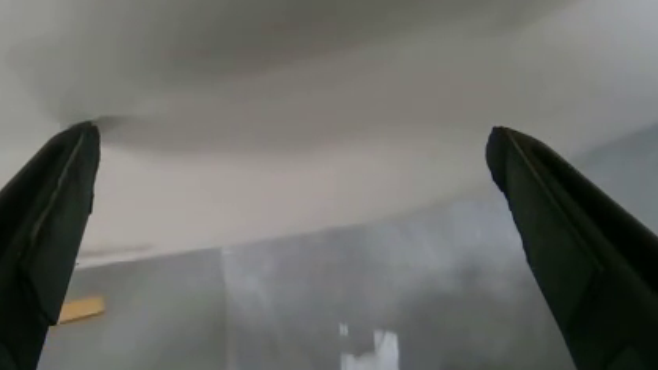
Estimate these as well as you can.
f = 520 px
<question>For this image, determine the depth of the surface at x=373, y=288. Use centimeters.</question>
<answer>80.7 cm.</answer>
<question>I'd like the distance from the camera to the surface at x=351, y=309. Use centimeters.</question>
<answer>83.2 cm.</answer>
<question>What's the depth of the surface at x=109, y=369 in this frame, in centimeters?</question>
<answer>78.0 cm.</answer>
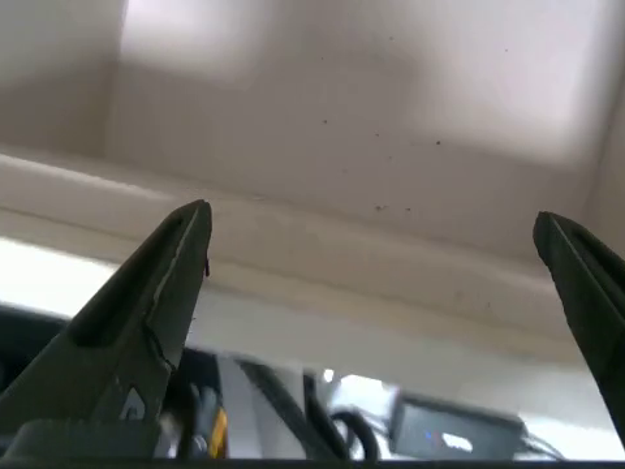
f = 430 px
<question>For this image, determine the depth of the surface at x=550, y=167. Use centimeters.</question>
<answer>27.2 cm.</answer>
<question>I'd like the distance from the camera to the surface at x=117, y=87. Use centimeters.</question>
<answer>29.2 cm.</answer>
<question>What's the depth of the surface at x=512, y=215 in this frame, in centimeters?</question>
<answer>27.7 cm.</answer>
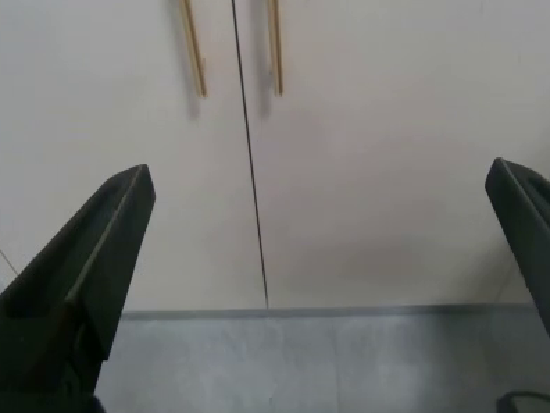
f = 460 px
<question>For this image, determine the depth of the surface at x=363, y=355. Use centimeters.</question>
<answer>81.1 cm.</answer>
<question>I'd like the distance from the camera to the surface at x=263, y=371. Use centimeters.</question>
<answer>80.2 cm.</answer>
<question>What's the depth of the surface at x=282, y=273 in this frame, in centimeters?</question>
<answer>70.3 cm.</answer>
